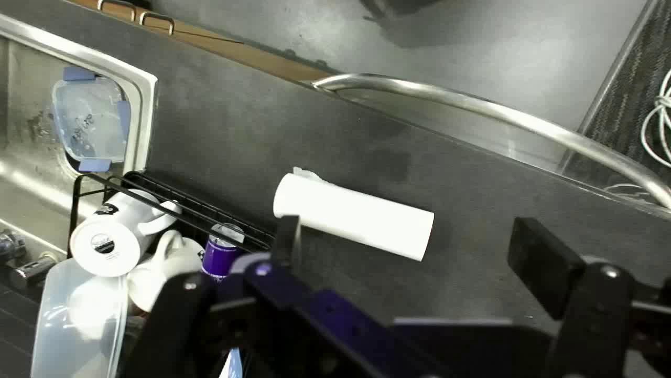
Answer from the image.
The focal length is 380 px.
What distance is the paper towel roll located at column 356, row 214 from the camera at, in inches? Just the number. 19.9
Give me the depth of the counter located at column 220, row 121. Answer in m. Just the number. 0.587
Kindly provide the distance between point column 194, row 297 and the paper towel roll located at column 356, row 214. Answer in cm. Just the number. 41.1
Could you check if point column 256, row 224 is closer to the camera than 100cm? yes
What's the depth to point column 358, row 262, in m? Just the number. 0.586
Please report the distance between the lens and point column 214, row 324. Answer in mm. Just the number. 107
